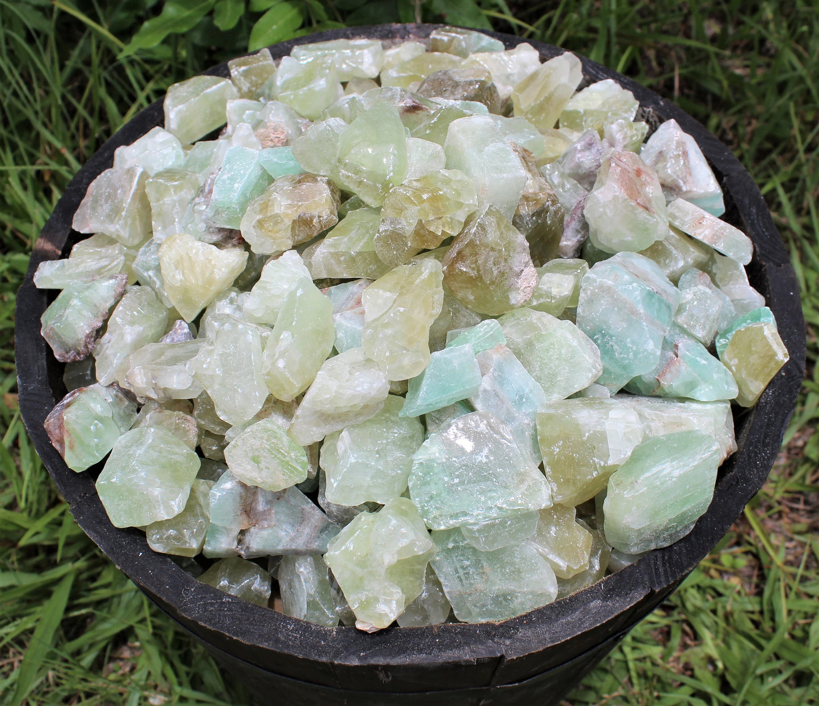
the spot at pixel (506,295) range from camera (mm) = 605
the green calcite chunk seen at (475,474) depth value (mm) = 562
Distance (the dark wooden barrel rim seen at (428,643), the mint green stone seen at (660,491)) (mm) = 141
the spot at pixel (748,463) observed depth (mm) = 608
